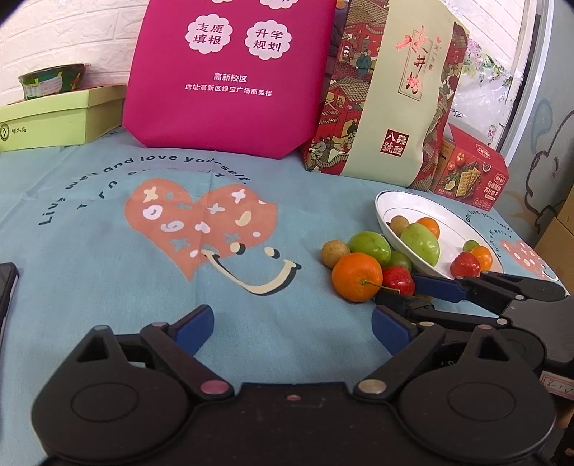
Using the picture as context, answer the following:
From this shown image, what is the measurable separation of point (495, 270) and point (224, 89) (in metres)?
0.451

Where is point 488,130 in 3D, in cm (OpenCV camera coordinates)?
(55.6, -32.9, 55.9)

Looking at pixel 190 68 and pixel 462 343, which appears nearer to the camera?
pixel 462 343

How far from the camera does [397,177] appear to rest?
43.5cm

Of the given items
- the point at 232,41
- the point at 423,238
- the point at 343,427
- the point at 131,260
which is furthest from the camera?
the point at 232,41

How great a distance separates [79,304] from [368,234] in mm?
237

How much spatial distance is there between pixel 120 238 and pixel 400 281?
0.235 m

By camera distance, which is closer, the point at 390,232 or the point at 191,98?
the point at 390,232

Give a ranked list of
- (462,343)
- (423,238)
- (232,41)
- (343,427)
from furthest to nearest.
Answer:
(232,41)
(423,238)
(462,343)
(343,427)

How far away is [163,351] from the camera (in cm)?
7.2

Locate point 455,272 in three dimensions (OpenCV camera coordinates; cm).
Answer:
(18.4, 3.1, 26.5)

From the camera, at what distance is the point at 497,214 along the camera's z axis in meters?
0.552

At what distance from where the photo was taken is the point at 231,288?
0.179 m

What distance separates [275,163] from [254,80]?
0.440ft

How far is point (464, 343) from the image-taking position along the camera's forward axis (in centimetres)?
7.3

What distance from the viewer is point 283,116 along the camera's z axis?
14.49 inches

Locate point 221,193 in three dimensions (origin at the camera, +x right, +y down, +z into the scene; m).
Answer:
(-0.075, -0.054, 0.268)

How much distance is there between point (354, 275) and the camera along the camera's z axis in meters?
0.197

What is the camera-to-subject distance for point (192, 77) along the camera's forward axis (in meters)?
0.307

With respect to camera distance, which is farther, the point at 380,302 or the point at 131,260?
the point at 380,302

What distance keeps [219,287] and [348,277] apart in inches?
3.72

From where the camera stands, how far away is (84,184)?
8.97 inches

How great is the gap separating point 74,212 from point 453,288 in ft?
1.133
